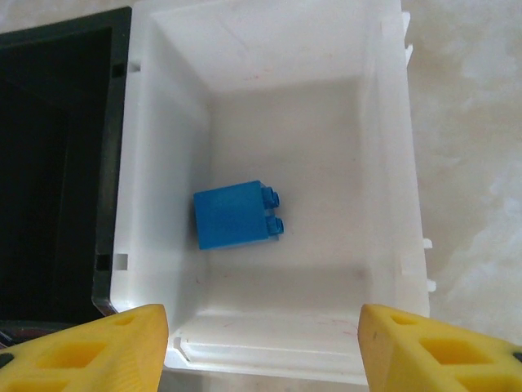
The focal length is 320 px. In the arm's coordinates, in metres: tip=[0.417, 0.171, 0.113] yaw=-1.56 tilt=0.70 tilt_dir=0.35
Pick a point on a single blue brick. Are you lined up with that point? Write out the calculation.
Single blue brick: pixel (237, 214)
Spot straight below the gripper: (308, 291)
Offset right in the image ≈ -0.031 m
Offset up in the image ≈ 0.042 m
Image right, in the arm's axes = (cos(yaw), sin(yaw)) = (cos(-1.56), sin(-1.56)) = (0.011, -1.000)
Image up, in the arm's axes = (-sin(yaw), cos(yaw)) = (1.000, 0.011)
Move = offset right × image right + offset up × image up = -0.031 × (0.011, -1.000) + 0.042 × (1.000, 0.011) = (0.042, 0.031) m
Goal = tip + move = (0.417, 0.171) + (0.042, 0.031) = (0.459, 0.202) m
Distance to move = √(0.042² + 0.031²) = 0.052 m
Lined up (within 0.02 m)? 0.052 ≥ 0.02, so no
